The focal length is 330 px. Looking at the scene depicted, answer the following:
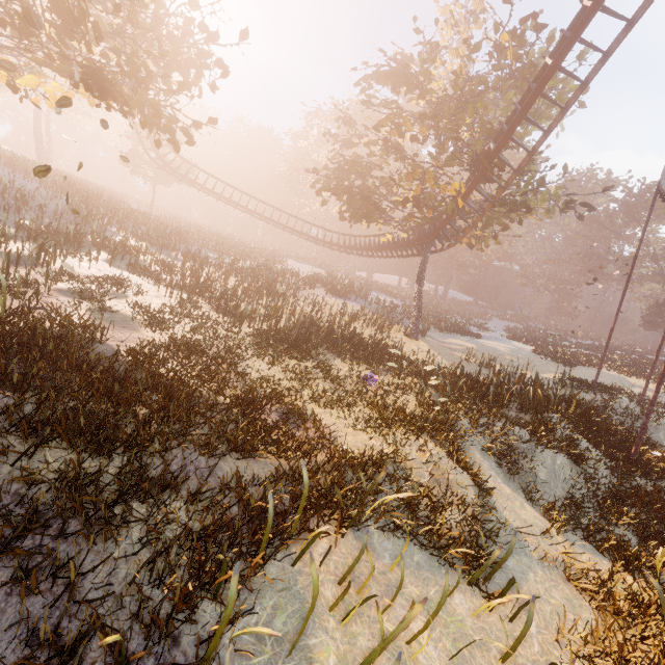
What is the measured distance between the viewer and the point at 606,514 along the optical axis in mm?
9109

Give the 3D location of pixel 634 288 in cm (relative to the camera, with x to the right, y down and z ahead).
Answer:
(5498, -804, 6056)

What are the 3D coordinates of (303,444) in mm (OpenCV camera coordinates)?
(-637, 2491, 7414)

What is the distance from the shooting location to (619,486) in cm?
1078

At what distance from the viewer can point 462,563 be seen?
234 inches

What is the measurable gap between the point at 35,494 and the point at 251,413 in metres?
4.22

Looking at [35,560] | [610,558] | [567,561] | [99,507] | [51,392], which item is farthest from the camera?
[610,558]

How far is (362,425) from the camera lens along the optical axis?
8.77 metres

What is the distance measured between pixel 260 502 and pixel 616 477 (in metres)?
12.1

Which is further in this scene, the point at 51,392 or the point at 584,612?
the point at 584,612

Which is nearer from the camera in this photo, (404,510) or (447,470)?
(404,510)

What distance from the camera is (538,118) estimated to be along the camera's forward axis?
1952cm

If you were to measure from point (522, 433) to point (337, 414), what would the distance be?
6161 millimetres

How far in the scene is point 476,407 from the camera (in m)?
11.1

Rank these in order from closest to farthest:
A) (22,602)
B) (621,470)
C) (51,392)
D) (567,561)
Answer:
1. (22,602)
2. (51,392)
3. (567,561)
4. (621,470)

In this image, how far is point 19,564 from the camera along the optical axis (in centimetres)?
313

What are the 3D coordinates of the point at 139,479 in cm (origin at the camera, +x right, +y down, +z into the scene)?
(-271, 207, 467)

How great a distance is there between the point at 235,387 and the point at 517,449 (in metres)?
8.42

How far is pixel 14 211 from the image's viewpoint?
16359 millimetres

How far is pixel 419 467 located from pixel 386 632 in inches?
152

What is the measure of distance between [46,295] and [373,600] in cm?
1172

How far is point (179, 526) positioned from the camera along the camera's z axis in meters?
4.36

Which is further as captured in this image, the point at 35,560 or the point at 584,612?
the point at 584,612
